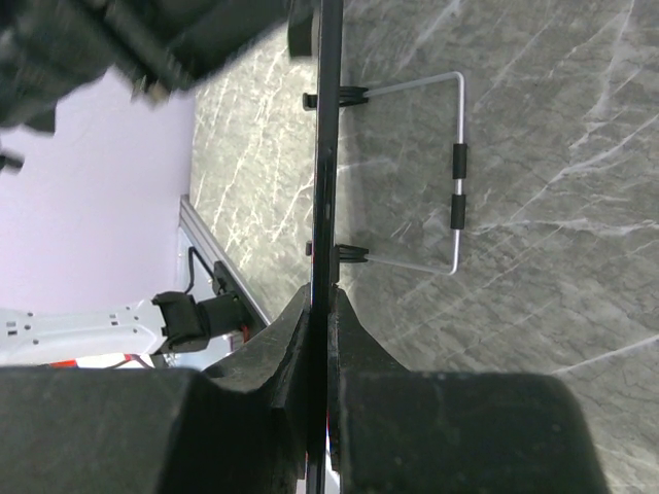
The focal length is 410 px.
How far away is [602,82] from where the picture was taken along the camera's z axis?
8.88 inches

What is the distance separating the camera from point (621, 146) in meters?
0.224

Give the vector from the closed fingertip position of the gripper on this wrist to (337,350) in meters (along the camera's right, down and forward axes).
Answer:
(0.005, 0.004, -0.062)

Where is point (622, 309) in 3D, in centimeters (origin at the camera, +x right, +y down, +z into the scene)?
(16.9, 3.8, 23.7)

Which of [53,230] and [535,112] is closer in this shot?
[535,112]

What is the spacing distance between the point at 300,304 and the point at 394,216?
0.259 metres

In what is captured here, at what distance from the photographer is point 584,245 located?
247 millimetres

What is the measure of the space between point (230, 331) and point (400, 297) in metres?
0.370

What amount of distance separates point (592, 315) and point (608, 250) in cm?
4.3

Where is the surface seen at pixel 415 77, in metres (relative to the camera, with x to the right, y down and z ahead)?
(0.063, -0.135, 0.325)

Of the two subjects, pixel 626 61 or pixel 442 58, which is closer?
pixel 626 61

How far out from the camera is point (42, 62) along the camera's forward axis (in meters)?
0.200

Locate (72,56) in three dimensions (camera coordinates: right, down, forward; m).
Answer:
(-0.132, -0.094, 0.200)

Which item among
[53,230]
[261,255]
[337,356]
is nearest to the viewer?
[337,356]

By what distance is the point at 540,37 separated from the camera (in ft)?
0.812

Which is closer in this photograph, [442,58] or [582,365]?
[582,365]

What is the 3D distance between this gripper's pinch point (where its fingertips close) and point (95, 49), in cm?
16.7

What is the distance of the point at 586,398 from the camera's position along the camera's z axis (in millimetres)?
262

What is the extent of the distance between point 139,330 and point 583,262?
520 mm

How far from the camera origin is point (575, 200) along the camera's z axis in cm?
24.7

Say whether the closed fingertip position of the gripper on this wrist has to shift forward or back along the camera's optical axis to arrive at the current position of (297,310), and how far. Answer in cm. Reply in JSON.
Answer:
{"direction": "back", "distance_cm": 3.3}

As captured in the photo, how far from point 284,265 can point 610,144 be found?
0.396m

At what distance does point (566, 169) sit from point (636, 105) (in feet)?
0.156

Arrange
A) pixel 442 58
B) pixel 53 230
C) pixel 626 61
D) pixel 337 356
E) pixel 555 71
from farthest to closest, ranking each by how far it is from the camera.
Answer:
pixel 53 230 > pixel 442 58 > pixel 555 71 > pixel 626 61 > pixel 337 356

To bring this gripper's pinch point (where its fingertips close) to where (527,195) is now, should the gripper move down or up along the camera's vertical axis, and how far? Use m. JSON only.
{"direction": "up", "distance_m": 0.052}

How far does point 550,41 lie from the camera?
0.243 meters

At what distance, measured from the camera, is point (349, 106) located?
39.2cm
